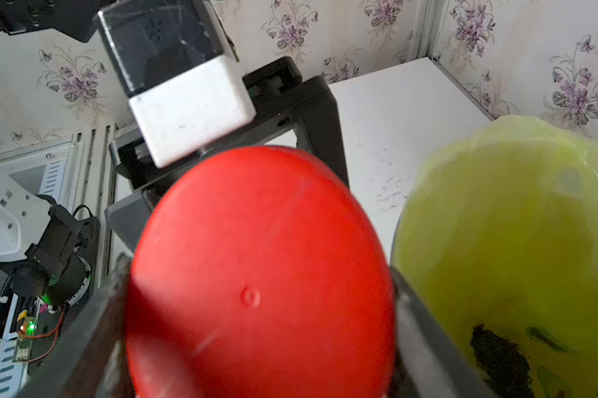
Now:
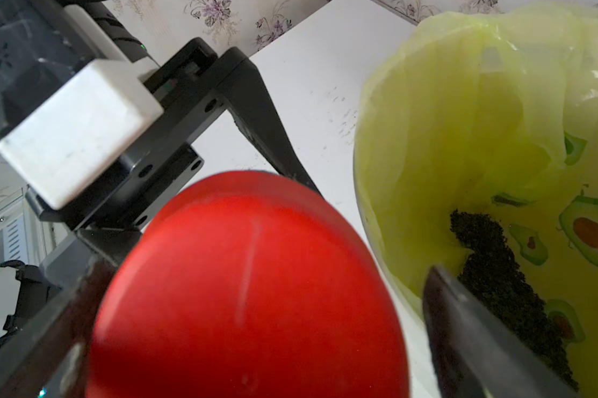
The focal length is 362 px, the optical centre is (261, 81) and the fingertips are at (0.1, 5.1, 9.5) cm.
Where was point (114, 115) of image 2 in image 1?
[225, 105]
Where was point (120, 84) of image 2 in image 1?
[235, 81]
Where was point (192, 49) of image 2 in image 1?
[281, 66]
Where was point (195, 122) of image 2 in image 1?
[266, 132]
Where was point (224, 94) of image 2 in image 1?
[299, 116]
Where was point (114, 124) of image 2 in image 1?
[223, 113]
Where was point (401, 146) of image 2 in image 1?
[445, 234]
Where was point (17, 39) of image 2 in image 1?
[171, 20]
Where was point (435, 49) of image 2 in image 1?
[511, 150]
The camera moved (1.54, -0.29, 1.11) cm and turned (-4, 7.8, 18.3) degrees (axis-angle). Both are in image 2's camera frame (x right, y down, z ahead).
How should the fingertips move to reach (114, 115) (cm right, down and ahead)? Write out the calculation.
Match in image 1: (225, 105)
Lens distortion: small
Corrected for the turn = (225, 105) rotated by (4, -7.8, -18.3) degrees = (181, 99)
Shift in x = 181 − 114 = 67 px
Pixels from centre = 181 − 261 = -80 px
Depth = (focal length × move right − pixels from centre × move ahead) ÷ shift = (362 × 1.54 − (-80) × 1.11) ÷ 67 = (557.48 − (-88.8)) ÷ 67 = 646.28 ÷ 67 = 9.6 cm
Right of the camera = (x − centre x) × depth ÷ focal length = (114 − 261) × 9.6 ÷ 362 = -3.9 cm
Down from the camera = (y − centre y) × depth ÷ focal length = (115 − 81) × 9.6 ÷ 362 = 0.9 cm
Offset = (right, down, depth) − fingertips = (-3.9, 0.9, 9.6) − (0.1, 5.1, 9.5) = (-4.0, -4.2, 0.1) cm
Would closing now pinch that exact spot? no
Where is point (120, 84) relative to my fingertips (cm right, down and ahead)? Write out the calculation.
Match in image 1: (235, 81)
Lens distortion: small
Corrected for the turn = (235, 81) rotated by (4, -7.8, -18.3) degrees = (183, 72)
Shift in x = 183 − 120 = 63 px
Pixels from centre = 183 − 261 = -78 px
Depth = (focal length × move right − pixels from centre × move ahead) ÷ shift = (362 × 1.54 − (-78) × 1.11) ÷ 63 = (557.48 − (-86.58)) ÷ 63 = 644.06 ÷ 63 = 10.2 cm
Right of the camera = (x − centre x) × depth ÷ focal length = (120 − 261) × 10.2 ÷ 362 = -4.0 cm
Down from the camera = (y − centre y) × depth ÷ focal length = (84 − 81) × 10.2 ÷ 362 = 0.1 cm
Offset = (right, down, depth) − fingertips = (-4.0, 0.1, 10.2) − (0.1, 5.1, 9.5) = (-4.1, -5.0, 0.7) cm
Would closing now pinch that exact spot? no
